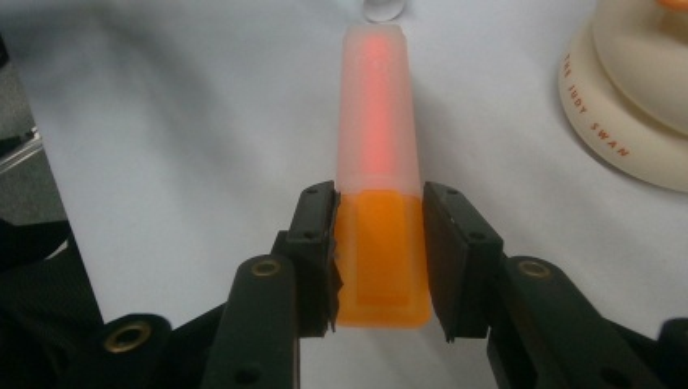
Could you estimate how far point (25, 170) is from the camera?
46 in or so.
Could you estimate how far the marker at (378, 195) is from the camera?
3 in or so.
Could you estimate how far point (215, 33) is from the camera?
9 in or so.
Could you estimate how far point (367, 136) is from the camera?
4 in or so.
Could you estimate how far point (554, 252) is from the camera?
6 in or so.
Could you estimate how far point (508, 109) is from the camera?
7 in or so.
